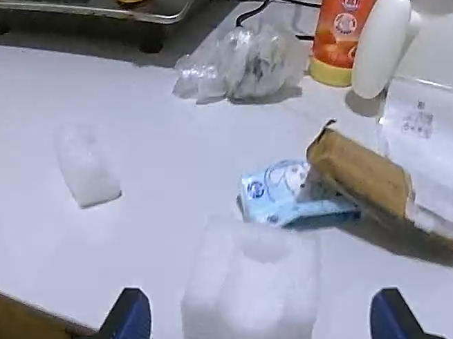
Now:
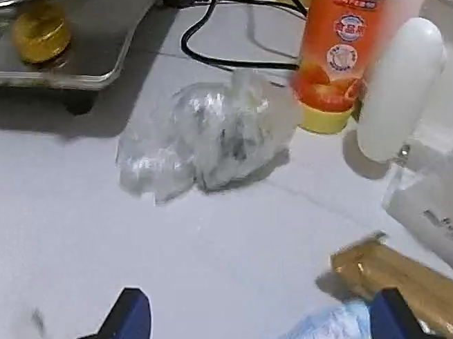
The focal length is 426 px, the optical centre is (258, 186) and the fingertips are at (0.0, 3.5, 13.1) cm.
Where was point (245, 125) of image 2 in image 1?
[262, 48]
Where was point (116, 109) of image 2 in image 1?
[179, 52]
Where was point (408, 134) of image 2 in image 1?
[388, 79]
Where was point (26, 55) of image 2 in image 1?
out of view
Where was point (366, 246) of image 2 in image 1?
[326, 134]
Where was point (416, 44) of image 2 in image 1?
[390, 7]
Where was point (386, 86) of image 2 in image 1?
[369, 38]
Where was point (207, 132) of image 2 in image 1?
[237, 55]
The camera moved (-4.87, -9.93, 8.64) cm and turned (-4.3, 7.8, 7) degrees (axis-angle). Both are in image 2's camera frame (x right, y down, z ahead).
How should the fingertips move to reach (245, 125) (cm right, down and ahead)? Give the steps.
Same point in image 1: (262, 48)
Lens distortion: small
With the camera's turn undone = (262, 48) rotated by (4.3, -7.8, -7) degrees = (184, 14)
Disparity in y = 14 - 125 = -111 px
Pixels from centre = 14 - 186 = -172 px
Depth = (focal length * move down - pixels from centre * move ahead) / disparity = (426 * (-9.93) - (-172) * 8.64) / (-111) = (-4230.18 - (-1486.08)) / (-111) = -2744.1 / (-111) = 24.7 cm
Right of the camera = (x - centre x) * depth / focal length = (245 - 258) * 24.7 / 426 = -0.8 cm
Down from the camera = (y - centre y) * depth / focal length = (125 - 186) * 24.7 / 426 = -3.5 cm
From the fingertips = (right, down, depth) - fingertips = (-0.8, -3.5, 24.7) - (0.0, 3.5, 13.1) = (-0.8, -7.0, 11.6) cm
Would closing now pinch that exact spot? no
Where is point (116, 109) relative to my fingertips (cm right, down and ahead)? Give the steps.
Same point in image 1: (179, 52)
Lens distortion: small
With the camera's turn undone = (179, 52) rotated by (4.3, -7.8, -7) degrees = (95, 25)
Disparity in y = 25 - 109 = -84 px
Pixels from centre = 25 - 186 = -161 px
Depth = (focal length * move down - pixels from centre * move ahead) / disparity = (426 * (-9.93) - (-161) * 8.64) / (-84) = (-4230.18 - (-1391.04)) / (-84) = -2839.14 / (-84) = 33.8 cm
Right of the camera: about -11.8 cm
Down from the camera: about -6.5 cm
From the fingertips = (right, down, depth) - fingertips = (-11.8, -6.5, 33.8) - (0.0, 3.5, 13.1) = (-11.8, -10.0, 20.7) cm
Would closing now pinch that exact spot? no
